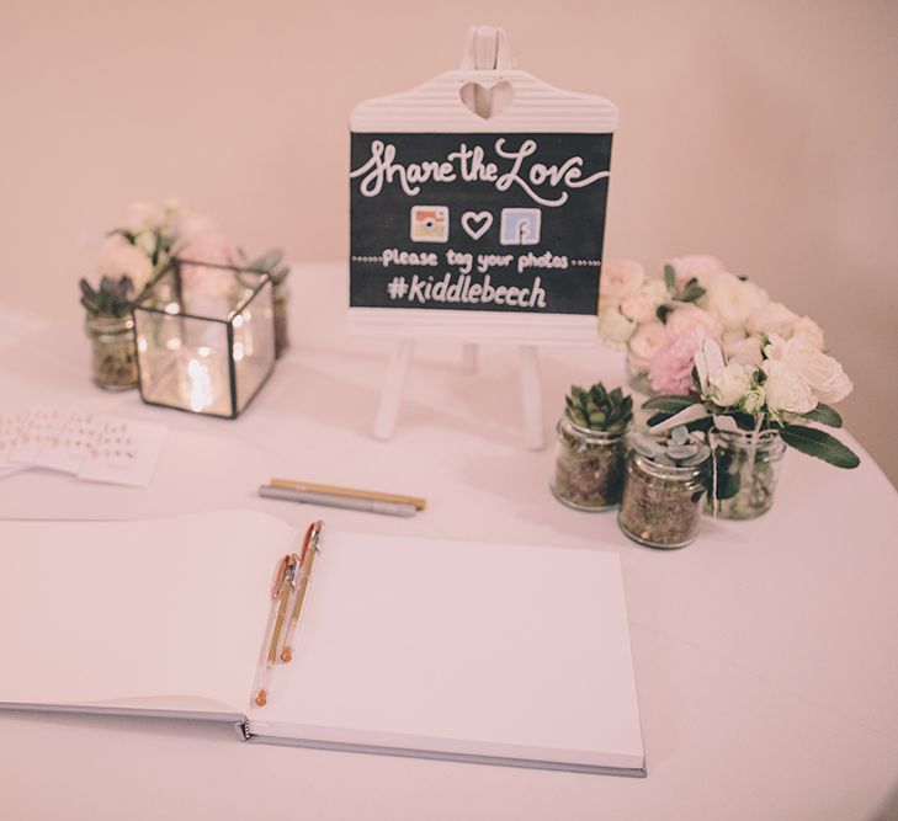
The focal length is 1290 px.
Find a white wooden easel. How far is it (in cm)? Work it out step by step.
Pixel: (479, 115)
Opposite edges: (391, 436), (490, 26)
Size in pixels = √((490 - 391)² + (436 - 26)²) = 422 px
Real size ≈ 37.1 cm
Depth = focal length · real size / size in pixels = 1290 · 37.1 / 422 = 113.4 cm
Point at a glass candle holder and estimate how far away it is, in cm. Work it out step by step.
Pixel: (205, 337)
Opposite edges: (187, 410), (222, 266)
Size in pixels = √((222 - 187)² + (410 - 266)²) = 148 px
Real size ≈ 14.6 cm
Depth = focal length · real size / size in pixels = 1290 · 14.6 / 148 = 127.3 cm
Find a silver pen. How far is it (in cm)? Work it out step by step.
Pixel: (338, 501)
Opposite edges: (259, 490), (414, 511)
Size in pixels = √((414 - 259)² + (511 - 490)²) = 156 px
Real size ≈ 13.6 cm
Depth = focal length · real size / size in pixels = 1290 · 13.6 / 156 = 112.5 cm
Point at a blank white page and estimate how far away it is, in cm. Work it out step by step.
Pixel: (461, 654)
Opposite edges: (298, 643), (631, 661)
Size in pixels = √((631 - 298)² + (661 - 643)²) = 333 px
Real size ≈ 24.8 cm
Depth = focal length · real size / size in pixels = 1290 · 24.8 / 333 = 96.1 cm
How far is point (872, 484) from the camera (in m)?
1.182
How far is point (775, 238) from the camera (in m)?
1.602
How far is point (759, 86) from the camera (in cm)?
152.9
